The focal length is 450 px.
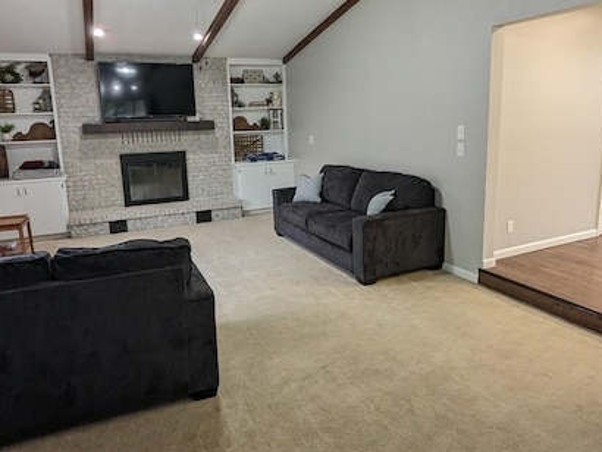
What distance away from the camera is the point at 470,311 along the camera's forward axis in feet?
11.5

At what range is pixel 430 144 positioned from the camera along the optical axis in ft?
14.4

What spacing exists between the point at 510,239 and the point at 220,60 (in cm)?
471

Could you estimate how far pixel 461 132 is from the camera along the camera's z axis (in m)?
4.00

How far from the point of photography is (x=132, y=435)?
88.8 inches

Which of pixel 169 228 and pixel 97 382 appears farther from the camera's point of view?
pixel 169 228

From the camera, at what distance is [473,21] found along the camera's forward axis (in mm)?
3716

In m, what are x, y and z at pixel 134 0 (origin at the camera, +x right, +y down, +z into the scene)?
(-1.76, -2.38, 4.62)

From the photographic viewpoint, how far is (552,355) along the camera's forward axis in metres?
2.87

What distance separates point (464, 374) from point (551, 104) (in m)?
2.87

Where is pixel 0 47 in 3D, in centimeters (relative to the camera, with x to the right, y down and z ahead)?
(-362, -216, 529)

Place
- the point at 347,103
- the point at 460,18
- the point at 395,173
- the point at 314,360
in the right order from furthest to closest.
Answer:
the point at 347,103, the point at 395,173, the point at 460,18, the point at 314,360

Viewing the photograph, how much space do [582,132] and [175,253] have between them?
4190 mm

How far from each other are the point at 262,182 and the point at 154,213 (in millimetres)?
1700

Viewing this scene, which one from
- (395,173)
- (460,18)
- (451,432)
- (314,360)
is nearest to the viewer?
(451,432)

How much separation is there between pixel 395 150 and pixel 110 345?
3.57m

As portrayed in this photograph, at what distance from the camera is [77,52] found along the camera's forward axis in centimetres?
576

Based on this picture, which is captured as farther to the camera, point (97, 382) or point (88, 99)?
point (88, 99)

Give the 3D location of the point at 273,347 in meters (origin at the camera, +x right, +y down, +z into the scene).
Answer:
(-0.18, 0.79, 3.05)

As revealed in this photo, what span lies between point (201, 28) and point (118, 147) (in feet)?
6.83

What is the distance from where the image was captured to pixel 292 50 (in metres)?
6.66

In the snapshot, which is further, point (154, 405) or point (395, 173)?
point (395, 173)

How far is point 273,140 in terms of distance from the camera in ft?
24.5
